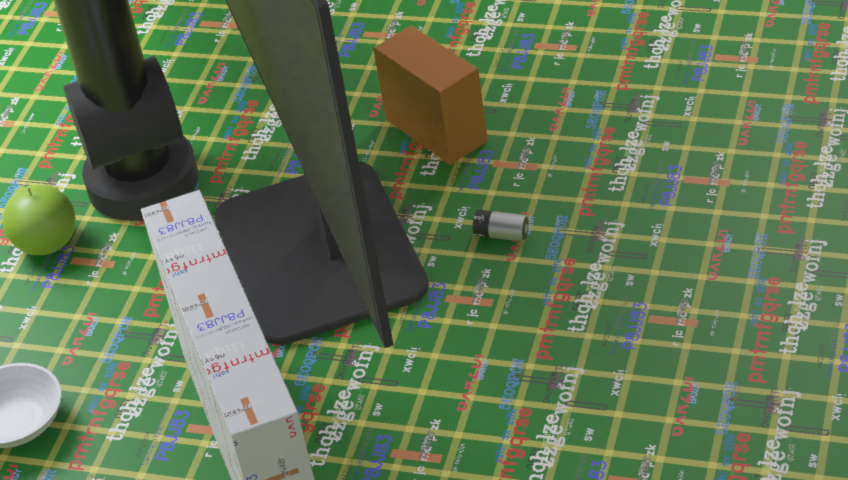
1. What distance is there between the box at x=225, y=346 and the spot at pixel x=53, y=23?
0.82 m
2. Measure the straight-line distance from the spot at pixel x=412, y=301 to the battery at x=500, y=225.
0.12 m
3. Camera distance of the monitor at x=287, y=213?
2.03 m
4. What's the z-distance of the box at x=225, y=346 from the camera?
1.63 m
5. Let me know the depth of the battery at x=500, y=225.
1.96 m
